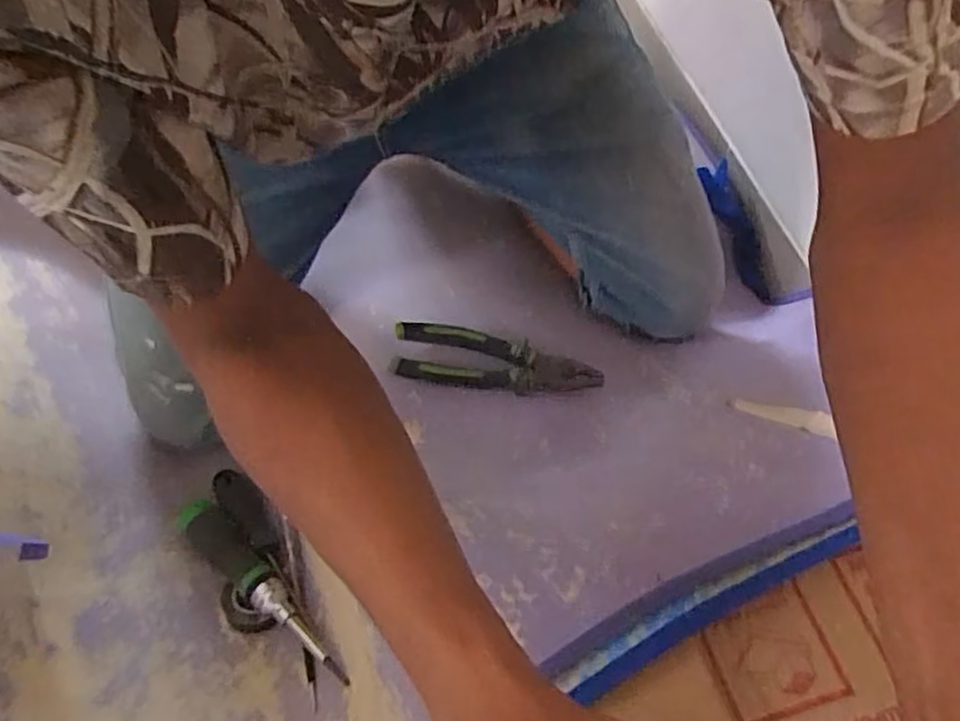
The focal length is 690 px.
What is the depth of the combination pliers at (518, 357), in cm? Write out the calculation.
Edges: (396, 357), (599, 385)
Actual span parallel to the image plane ≈ 18.3 cm
Apparent span = √((599 - 396)² + (385 - 357)²) = 205 px
Depth = focal length · actual span / apparent span = 690 · 18.3 / 205 = 61.6 cm
